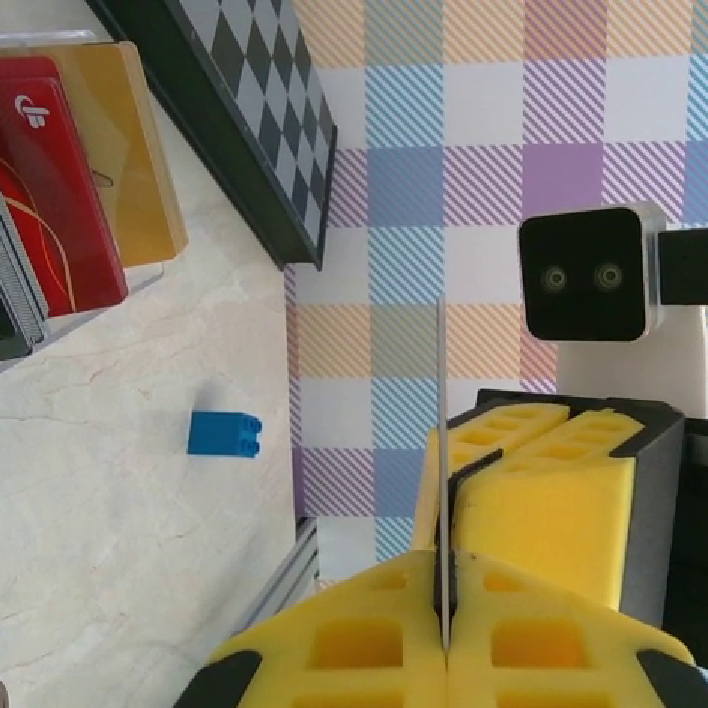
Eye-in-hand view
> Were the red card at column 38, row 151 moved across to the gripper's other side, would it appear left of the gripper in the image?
no
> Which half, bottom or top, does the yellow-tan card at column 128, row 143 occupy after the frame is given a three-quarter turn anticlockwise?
top
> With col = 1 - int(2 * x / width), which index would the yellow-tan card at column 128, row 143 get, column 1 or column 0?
column 1
